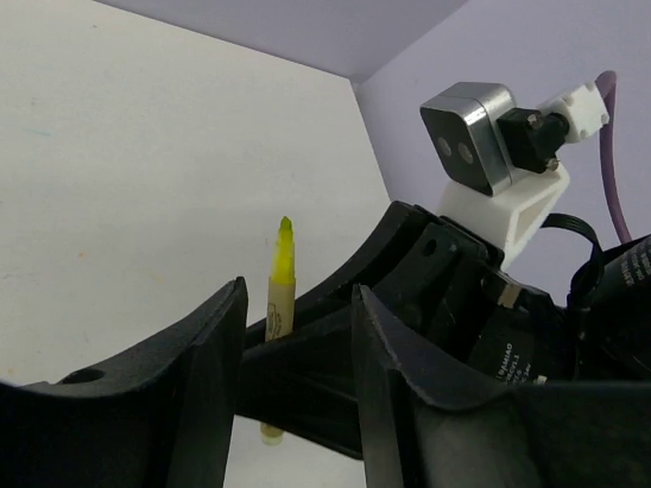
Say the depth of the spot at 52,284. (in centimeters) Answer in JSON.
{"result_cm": 38.8}
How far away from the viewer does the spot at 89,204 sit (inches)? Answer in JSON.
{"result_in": 17.0}
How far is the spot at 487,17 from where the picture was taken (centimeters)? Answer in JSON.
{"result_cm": 69.8}
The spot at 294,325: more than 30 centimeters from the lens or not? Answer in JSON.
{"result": false}
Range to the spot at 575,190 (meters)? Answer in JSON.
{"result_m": 0.632}
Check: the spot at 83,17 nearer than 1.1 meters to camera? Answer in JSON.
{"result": true}
